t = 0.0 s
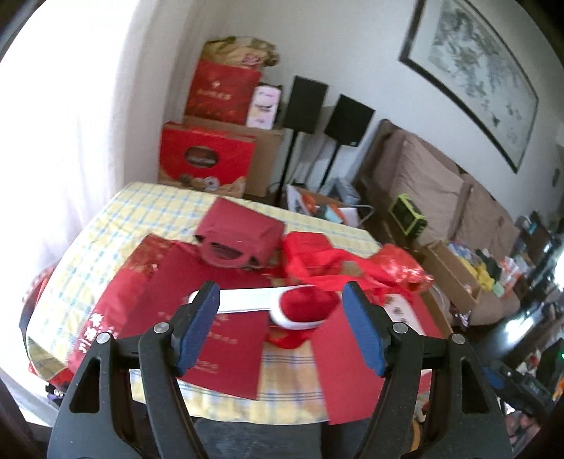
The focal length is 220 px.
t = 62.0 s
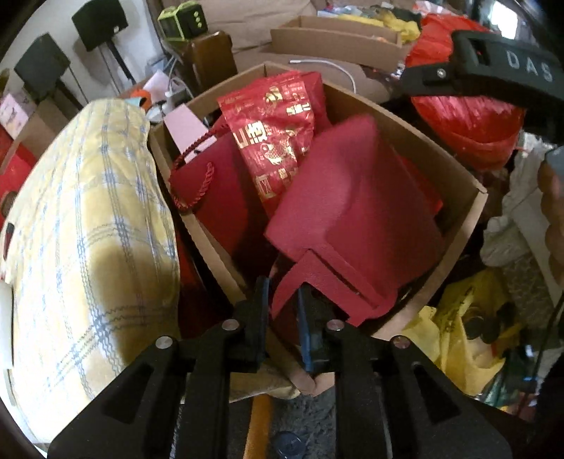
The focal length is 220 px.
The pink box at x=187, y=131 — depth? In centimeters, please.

23.6 cm

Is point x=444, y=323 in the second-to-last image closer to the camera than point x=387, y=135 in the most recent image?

no

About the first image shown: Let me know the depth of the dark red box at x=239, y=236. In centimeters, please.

28.0 cm

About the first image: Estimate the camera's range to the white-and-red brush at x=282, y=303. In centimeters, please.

24.0 cm

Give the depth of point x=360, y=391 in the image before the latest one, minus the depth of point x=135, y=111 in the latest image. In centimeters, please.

-8.7 cm

